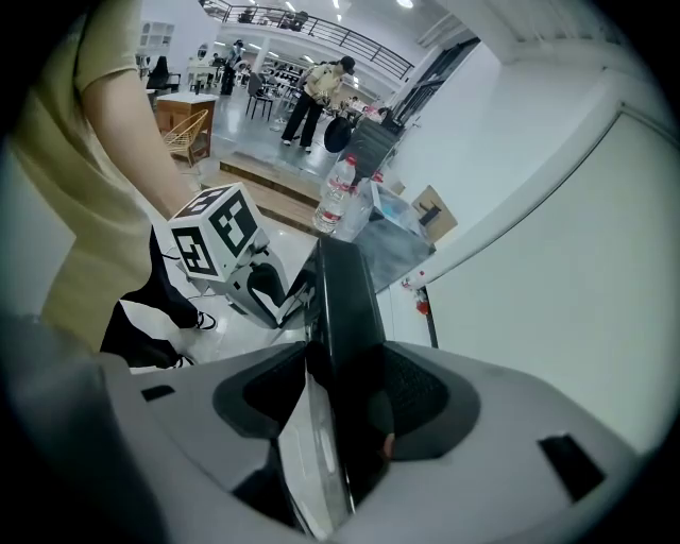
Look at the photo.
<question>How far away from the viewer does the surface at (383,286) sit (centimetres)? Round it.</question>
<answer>Its depth is about 135 centimetres.</answer>
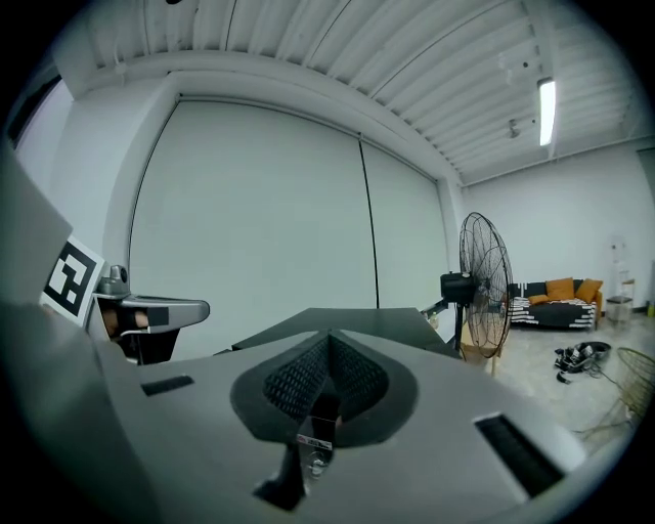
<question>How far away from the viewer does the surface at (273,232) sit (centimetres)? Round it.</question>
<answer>Its depth is about 94 centimetres.</answer>
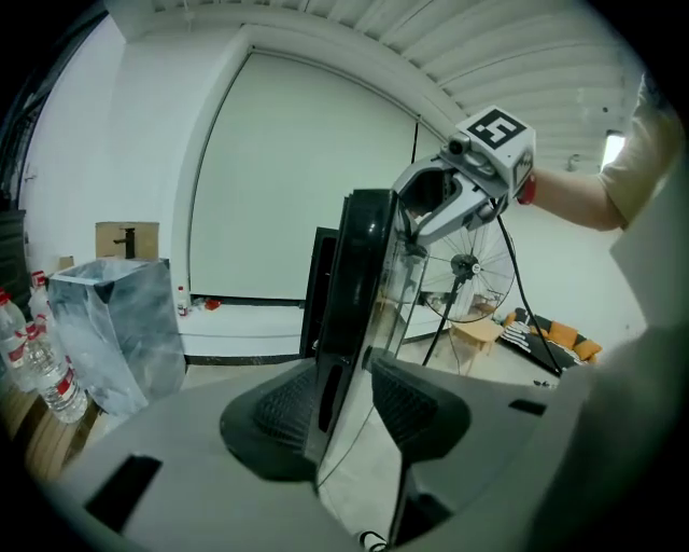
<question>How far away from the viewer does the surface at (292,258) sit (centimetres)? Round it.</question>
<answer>Its depth is about 121 centimetres.</answer>
